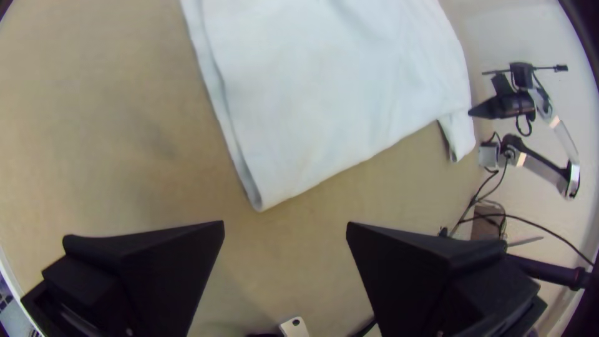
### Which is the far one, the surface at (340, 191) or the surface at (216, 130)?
the surface at (340, 191)

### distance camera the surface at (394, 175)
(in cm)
about 23 cm

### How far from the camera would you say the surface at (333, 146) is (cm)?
about 19 cm

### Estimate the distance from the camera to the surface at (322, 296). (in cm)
about 20 cm

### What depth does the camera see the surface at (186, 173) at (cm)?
about 14 cm

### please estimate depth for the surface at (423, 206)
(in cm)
about 27 cm

